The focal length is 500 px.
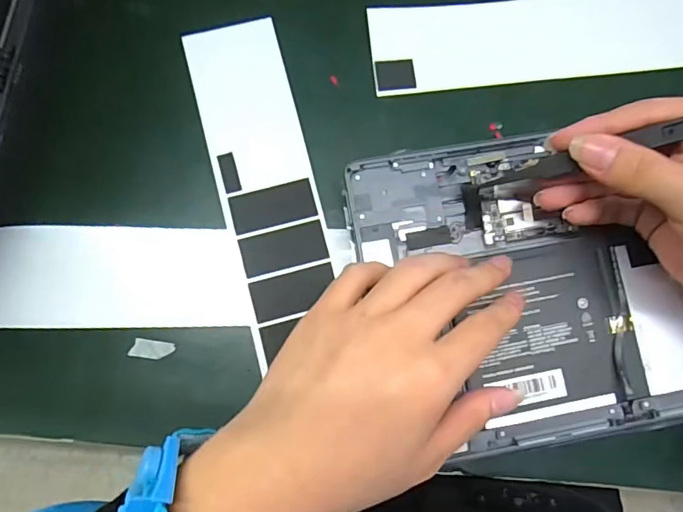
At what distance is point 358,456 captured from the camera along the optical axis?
0.193 m

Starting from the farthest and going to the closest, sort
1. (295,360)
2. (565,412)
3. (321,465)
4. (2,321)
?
(2,321) → (565,412) → (295,360) → (321,465)

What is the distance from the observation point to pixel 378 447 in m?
0.193

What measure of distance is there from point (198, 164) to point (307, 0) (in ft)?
0.423

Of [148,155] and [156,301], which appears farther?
[156,301]

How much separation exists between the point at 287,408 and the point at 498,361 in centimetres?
11.9

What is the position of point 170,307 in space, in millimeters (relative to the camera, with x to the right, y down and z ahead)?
(-119, 36, 356)

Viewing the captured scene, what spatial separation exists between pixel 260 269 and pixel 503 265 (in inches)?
5.42

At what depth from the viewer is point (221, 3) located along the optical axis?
0.334 metres

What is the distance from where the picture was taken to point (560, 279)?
26.6 centimetres

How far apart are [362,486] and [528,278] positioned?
14.4 centimetres

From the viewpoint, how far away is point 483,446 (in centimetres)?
25.1

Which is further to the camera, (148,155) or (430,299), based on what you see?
(148,155)

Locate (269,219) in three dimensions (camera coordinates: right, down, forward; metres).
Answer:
(-0.043, -0.021, 0.303)

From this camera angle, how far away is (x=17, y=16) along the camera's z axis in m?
0.306

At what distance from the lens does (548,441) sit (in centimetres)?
24.8

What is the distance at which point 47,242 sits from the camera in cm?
31.6

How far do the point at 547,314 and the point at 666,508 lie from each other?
0.939 m

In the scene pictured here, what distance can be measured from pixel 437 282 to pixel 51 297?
24.1 cm

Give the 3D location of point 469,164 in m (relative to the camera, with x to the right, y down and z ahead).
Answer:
(0.072, -0.051, 0.278)

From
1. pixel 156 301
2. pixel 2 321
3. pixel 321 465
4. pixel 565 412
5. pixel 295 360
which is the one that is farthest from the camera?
pixel 156 301

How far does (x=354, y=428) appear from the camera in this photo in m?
0.192

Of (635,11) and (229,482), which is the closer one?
(229,482)
